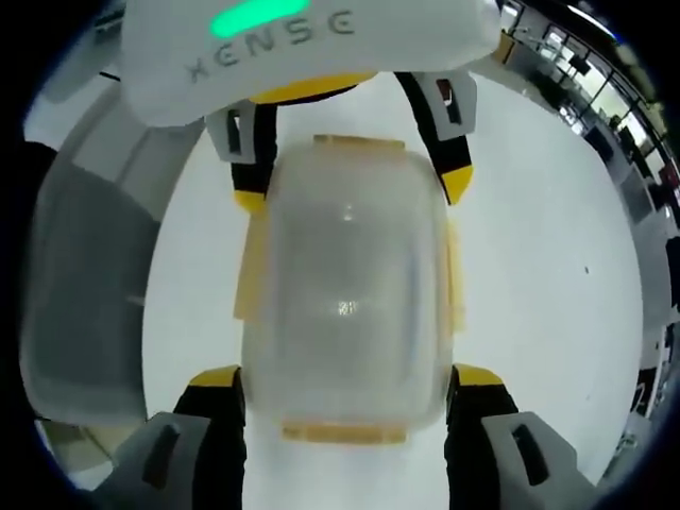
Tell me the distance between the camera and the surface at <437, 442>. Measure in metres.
0.142 metres
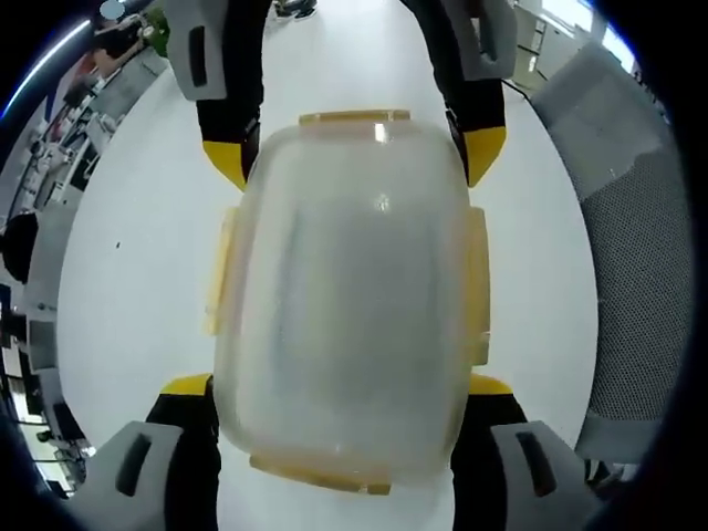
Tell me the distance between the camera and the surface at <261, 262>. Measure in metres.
0.133 metres
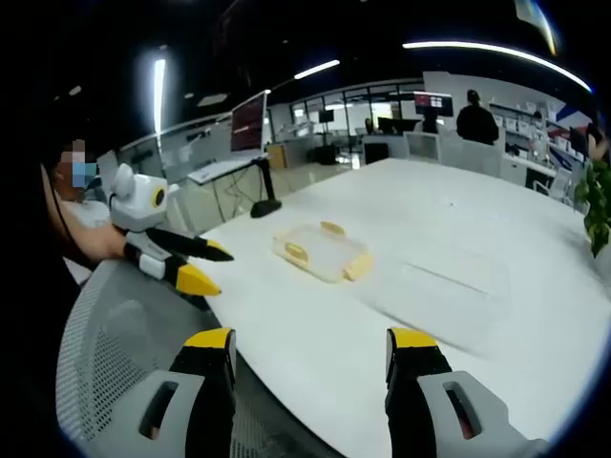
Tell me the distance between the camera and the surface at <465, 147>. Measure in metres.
0.975 metres
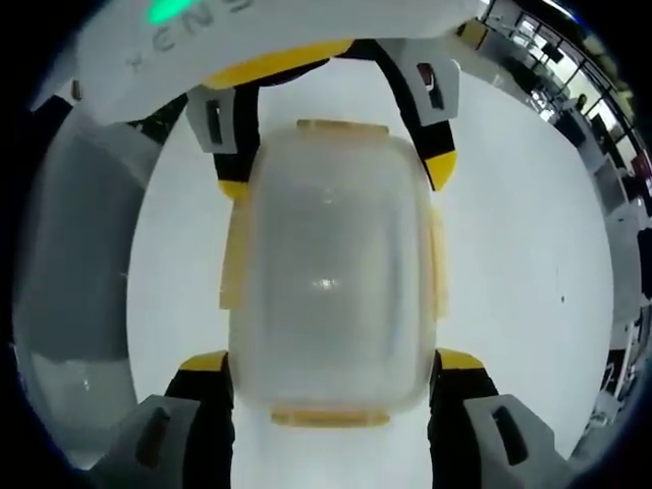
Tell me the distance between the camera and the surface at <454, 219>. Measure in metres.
0.194 metres
